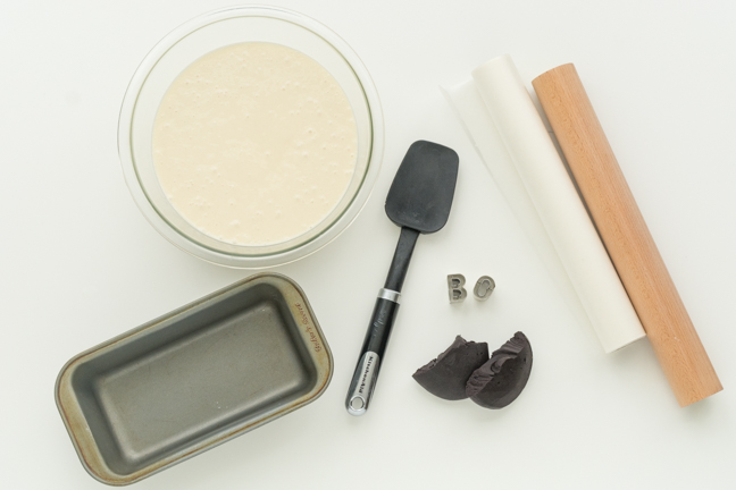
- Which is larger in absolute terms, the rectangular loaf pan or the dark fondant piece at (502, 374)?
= rectangular loaf pan
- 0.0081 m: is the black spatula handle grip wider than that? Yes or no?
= Yes
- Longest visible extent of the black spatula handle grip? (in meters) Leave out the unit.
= 0.182
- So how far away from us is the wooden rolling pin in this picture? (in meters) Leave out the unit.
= 0.786
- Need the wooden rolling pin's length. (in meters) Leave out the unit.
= 0.333
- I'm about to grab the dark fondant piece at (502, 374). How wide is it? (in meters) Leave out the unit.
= 0.042
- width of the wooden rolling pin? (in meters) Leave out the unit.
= 0.038
